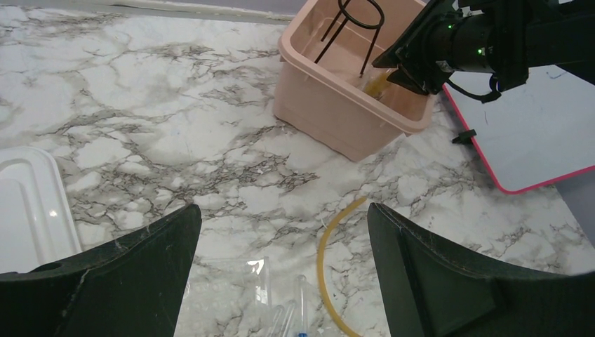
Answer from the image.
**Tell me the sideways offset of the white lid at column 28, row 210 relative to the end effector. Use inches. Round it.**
11 in left

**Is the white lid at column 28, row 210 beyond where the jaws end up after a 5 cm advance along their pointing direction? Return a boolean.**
true

